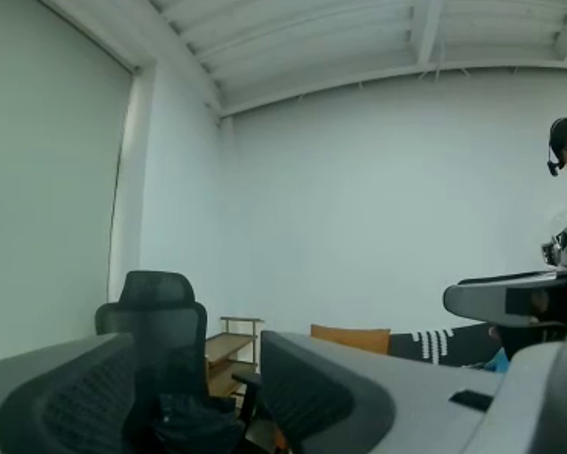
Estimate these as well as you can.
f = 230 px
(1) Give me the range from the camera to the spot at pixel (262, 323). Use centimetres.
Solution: 192.6 centimetres or so.
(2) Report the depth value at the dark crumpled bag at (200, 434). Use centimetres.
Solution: I'd estimate 66.5 centimetres.
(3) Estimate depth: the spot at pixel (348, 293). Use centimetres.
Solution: Estimated at 193.5 centimetres.
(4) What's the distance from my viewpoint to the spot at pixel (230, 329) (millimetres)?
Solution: I'd say 1910 millimetres.
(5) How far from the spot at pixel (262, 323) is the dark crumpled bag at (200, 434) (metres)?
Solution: Around 1.266 metres, point to point.
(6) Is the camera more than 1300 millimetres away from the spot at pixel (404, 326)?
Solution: yes
